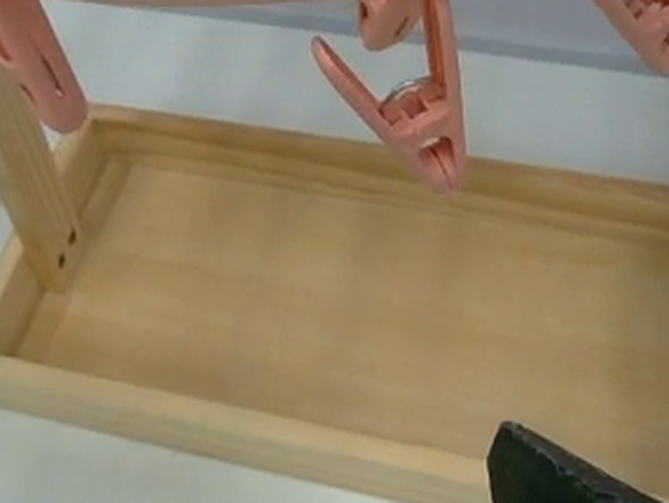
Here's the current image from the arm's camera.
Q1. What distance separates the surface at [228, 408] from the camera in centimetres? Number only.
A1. 53.4

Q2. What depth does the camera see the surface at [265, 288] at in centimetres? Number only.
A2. 64.0

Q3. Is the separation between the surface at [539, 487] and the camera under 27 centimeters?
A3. Yes.

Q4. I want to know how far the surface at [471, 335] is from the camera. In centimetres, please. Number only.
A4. 61.6

